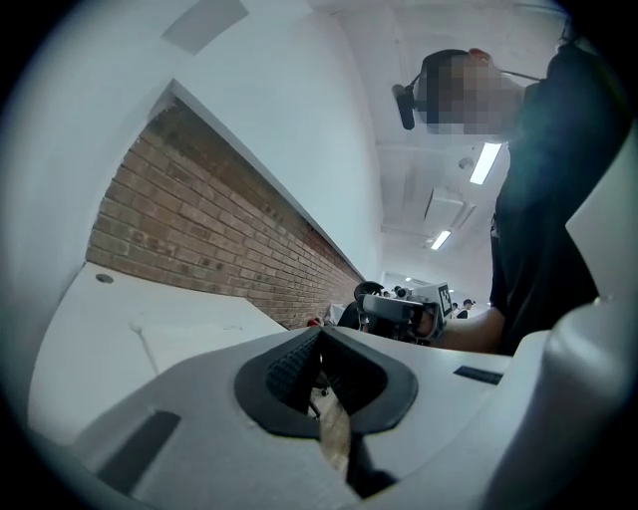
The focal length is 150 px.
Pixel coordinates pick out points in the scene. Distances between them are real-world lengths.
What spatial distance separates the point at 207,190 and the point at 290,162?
44.2 cm

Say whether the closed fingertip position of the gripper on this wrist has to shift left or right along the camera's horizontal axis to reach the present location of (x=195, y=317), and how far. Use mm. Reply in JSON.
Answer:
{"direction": "left", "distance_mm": 427}

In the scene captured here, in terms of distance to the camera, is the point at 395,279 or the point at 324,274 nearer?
the point at 324,274

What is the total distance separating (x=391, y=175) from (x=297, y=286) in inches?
101.39

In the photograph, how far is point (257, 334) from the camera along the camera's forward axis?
0.51 m

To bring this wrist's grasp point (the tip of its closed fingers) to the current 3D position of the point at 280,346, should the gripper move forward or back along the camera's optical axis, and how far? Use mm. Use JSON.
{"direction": "back", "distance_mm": 32}

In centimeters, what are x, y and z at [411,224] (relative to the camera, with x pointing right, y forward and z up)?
(243.1, 359.3, 75.9)

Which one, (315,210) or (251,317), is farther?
(315,210)

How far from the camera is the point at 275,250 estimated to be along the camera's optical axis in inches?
39.26

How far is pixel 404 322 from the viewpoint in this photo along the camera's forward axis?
6.98 inches

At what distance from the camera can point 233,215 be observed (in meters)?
0.69

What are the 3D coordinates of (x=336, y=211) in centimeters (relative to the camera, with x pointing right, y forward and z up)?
(15.5, 134.6, 38.2)

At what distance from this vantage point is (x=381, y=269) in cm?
491.2

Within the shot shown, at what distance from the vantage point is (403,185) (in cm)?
255.5

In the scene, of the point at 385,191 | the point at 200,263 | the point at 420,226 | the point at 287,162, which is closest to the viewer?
the point at 200,263

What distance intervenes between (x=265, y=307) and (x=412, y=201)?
3.37 meters

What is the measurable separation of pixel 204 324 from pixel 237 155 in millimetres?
742

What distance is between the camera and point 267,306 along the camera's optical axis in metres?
1.04

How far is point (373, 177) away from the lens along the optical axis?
2.15 meters

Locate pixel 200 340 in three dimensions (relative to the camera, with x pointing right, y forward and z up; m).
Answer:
(-0.322, 0.311, -0.237)

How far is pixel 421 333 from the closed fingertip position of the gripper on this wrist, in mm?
173

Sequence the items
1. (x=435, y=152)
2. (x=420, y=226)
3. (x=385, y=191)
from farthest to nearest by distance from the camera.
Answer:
(x=420, y=226) > (x=385, y=191) > (x=435, y=152)

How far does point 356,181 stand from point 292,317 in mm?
1599

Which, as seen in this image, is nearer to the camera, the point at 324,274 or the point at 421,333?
the point at 421,333

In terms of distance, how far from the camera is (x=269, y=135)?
0.57 metres

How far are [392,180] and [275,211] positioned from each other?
258.7cm

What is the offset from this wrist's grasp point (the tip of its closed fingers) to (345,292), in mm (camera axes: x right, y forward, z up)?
(467, 2583, -672)
